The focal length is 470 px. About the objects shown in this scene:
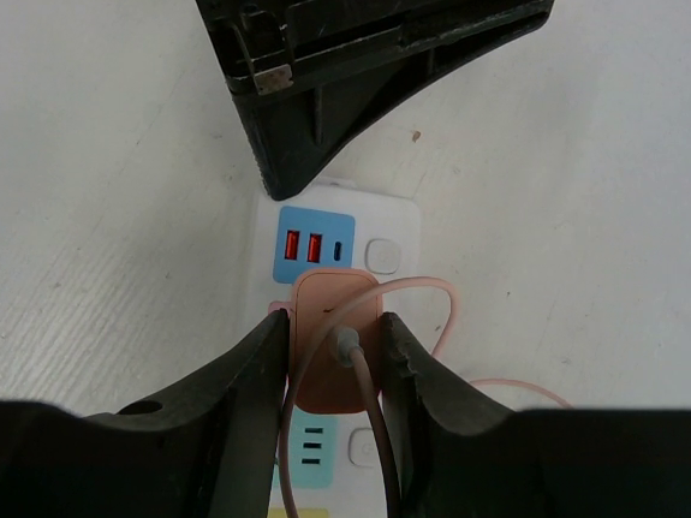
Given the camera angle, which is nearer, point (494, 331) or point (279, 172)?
point (279, 172)

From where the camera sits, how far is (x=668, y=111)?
1.027 feet

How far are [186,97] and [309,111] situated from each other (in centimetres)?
10.7

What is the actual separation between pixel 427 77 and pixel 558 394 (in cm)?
19.6

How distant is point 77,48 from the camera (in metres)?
0.226

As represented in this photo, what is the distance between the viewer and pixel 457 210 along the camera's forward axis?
0.262 meters

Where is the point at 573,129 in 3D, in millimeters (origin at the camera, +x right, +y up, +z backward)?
(142, 81, -291)

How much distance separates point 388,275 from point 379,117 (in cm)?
7.3

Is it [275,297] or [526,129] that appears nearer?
[275,297]

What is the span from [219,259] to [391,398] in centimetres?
14.1

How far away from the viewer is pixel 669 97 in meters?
0.315

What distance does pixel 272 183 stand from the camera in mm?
185

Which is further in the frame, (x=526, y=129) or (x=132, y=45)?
(x=526, y=129)

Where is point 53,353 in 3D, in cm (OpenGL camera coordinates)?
(-12.6, -4.1, -20.3)

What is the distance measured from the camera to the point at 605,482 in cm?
3.0

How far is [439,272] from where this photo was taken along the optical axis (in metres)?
0.253

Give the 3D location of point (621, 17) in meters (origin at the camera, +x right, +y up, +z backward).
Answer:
(0.187, 0.163, -0.316)

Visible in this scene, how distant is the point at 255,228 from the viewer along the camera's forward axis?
20.2cm

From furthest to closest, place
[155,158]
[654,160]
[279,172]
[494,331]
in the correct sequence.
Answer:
[654,160] → [494,331] → [155,158] → [279,172]

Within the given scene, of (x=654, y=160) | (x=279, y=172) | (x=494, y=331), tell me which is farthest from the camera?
(x=654, y=160)

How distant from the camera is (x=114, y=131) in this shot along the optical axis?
0.224 m

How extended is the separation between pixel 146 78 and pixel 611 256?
278 millimetres

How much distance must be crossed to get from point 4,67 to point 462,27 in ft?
0.679
